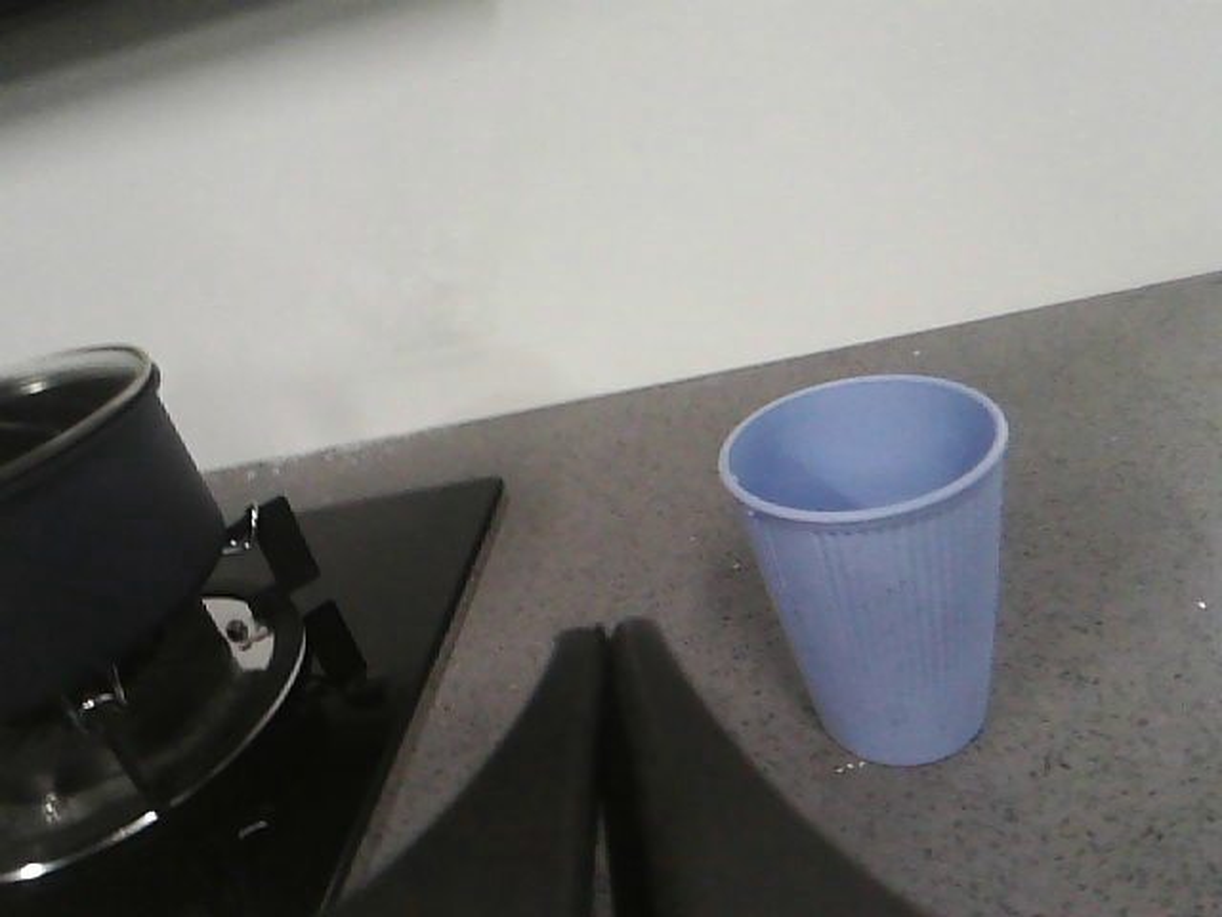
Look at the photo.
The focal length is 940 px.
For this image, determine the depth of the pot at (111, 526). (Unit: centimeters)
Somewhere near 35 cm.
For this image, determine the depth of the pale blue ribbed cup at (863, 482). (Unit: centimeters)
Somewhere near 32 cm.
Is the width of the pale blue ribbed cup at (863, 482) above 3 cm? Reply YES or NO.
YES
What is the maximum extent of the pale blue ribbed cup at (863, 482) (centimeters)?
My estimate is 12 cm.
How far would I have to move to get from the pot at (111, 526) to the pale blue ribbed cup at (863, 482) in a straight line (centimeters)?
Best guess: 27 cm.
